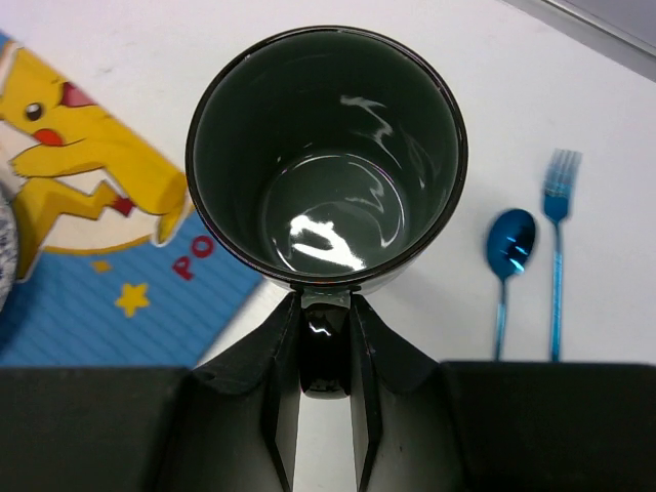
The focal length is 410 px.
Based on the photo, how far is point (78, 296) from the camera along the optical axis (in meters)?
0.320

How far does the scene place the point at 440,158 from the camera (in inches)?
5.43

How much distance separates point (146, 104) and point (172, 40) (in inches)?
2.86

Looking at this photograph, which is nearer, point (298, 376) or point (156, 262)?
point (298, 376)

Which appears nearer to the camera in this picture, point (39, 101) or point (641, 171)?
point (641, 171)

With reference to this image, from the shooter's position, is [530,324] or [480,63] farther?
[480,63]

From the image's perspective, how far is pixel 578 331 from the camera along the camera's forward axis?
0.308m

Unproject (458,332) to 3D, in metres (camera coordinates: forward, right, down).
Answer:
(0.310, 0.103, 0.068)

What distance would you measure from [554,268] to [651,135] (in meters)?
0.156

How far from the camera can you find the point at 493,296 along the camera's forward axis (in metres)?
0.317

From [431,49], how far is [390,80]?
28.0 centimetres

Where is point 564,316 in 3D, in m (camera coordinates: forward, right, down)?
(0.311, 0.187, 0.056)

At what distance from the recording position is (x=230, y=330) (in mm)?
313

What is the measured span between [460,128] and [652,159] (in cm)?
32.7

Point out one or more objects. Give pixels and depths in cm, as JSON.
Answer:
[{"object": "black mug", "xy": [326, 154], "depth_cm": 18.3}, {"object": "spoon", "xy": [509, 246], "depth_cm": 31.3}]

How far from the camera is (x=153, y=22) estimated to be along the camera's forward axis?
39.3 cm

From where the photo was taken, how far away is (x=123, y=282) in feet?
1.059

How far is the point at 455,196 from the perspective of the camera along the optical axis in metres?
0.121
